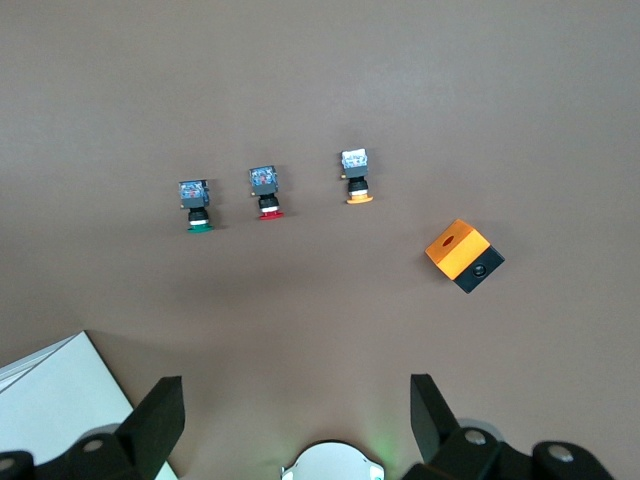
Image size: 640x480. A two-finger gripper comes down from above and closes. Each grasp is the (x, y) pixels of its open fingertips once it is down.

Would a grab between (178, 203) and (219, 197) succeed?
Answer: Yes

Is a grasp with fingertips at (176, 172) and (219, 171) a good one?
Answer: No

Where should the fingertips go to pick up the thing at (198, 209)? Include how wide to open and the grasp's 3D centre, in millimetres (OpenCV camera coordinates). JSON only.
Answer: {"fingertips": [[175, 204], [221, 204]], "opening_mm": 72, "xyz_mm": [-190, -56, 593]}

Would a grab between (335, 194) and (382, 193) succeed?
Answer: Yes

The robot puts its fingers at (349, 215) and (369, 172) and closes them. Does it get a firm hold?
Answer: No

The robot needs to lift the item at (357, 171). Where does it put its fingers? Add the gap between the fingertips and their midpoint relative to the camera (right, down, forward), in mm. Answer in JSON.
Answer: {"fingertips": [[339, 177], [373, 173]], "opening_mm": 51, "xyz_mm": [50, -98, 578]}

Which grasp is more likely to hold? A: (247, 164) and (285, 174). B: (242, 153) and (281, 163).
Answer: A

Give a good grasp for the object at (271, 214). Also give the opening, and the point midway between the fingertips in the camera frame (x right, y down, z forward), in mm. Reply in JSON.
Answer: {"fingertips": [[250, 194], [285, 189]], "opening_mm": 55, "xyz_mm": [-82, -75, 586]}

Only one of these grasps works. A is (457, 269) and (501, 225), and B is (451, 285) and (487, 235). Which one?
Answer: B

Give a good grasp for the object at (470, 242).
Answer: [[448, 282], [484, 233]]

